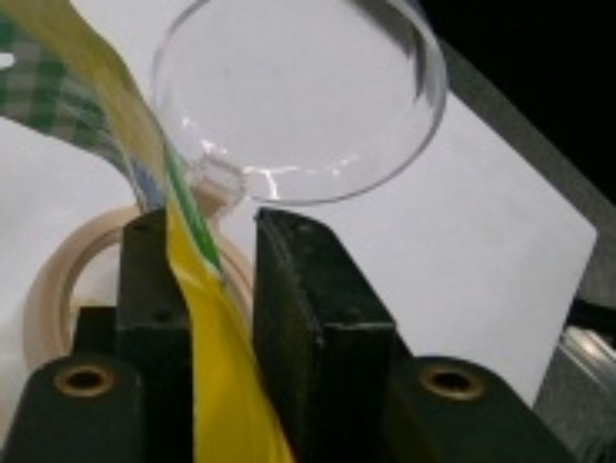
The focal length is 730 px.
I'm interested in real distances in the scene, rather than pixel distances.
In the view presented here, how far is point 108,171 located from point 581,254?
308 millimetres

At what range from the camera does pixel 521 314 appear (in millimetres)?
442

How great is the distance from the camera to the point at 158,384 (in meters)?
0.082

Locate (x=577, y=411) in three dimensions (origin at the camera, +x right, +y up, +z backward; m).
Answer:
(0.502, -0.347, -1.507)

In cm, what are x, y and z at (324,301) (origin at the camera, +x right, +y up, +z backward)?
(0.2, -0.8, -8.5)

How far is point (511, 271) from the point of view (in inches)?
17.77

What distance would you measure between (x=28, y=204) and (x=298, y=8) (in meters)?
0.168

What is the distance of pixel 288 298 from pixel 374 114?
131 millimetres

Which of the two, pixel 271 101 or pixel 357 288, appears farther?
pixel 271 101

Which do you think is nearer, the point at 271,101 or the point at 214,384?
the point at 214,384

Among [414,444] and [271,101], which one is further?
[271,101]

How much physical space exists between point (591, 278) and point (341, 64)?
5.092ft

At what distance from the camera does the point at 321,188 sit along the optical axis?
0.229 meters

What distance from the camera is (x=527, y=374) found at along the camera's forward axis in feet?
1.400

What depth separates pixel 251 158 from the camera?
22.9 centimetres

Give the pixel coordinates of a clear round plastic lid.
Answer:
(301, 68)

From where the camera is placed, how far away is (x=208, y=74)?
0.207 meters

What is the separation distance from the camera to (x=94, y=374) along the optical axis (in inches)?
2.92
